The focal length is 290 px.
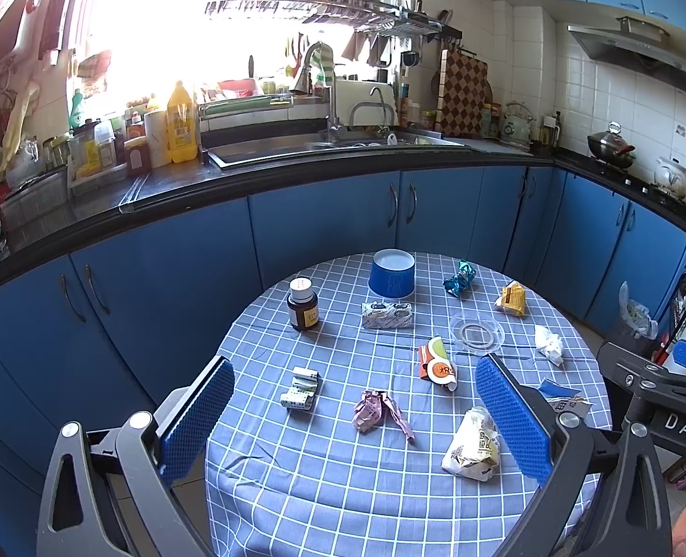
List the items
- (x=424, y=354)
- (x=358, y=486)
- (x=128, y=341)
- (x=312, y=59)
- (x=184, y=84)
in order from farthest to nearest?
1. (x=312, y=59)
2. (x=184, y=84)
3. (x=128, y=341)
4. (x=424, y=354)
5. (x=358, y=486)

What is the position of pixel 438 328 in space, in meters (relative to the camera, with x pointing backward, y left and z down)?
(-0.425, -0.143, 0.076)

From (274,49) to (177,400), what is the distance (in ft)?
3.871

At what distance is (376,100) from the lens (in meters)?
1.012

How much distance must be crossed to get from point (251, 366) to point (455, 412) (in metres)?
0.265

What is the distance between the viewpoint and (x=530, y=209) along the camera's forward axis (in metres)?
1.162

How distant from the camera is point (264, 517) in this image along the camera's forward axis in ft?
0.661

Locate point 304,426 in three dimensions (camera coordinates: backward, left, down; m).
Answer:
(-0.296, 0.044, 0.164)

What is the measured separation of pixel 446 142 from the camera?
3.017 ft

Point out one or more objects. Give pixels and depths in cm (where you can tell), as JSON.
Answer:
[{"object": "brown pill bottle", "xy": [303, 304], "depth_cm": 40.2}, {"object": "crumpled pink wrapper", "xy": [374, 409], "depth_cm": 30.1}, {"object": "round table", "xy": [336, 487], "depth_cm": 23.6}, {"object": "clear glass dish", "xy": [477, 333]}, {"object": "upturned blue cup", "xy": [392, 271], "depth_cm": 46.6}]

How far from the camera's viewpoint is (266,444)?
274 millimetres

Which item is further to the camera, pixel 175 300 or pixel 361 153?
pixel 361 153

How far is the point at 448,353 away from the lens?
15.03 inches

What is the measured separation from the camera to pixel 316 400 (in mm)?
327

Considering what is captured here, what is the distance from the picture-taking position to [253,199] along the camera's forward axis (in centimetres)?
53.1

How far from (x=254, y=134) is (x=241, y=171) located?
0.534 metres

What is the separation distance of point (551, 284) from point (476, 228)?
0.823m

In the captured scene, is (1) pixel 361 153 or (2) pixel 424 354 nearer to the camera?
(2) pixel 424 354
